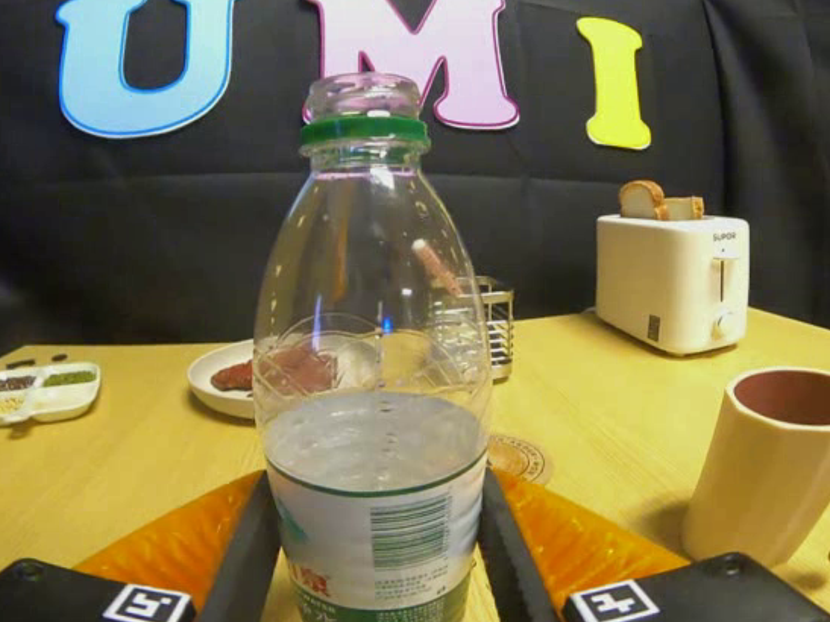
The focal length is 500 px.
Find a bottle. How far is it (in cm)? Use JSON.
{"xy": [370, 346], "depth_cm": 10.2}
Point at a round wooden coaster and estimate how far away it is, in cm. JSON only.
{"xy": [519, 455], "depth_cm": 30.4}
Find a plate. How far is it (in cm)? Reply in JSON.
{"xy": [229, 402], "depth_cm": 39.5}
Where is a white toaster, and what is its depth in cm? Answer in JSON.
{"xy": [674, 266], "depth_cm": 45.8}
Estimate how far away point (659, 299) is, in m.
0.482
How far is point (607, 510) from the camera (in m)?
0.230
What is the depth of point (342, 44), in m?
0.651
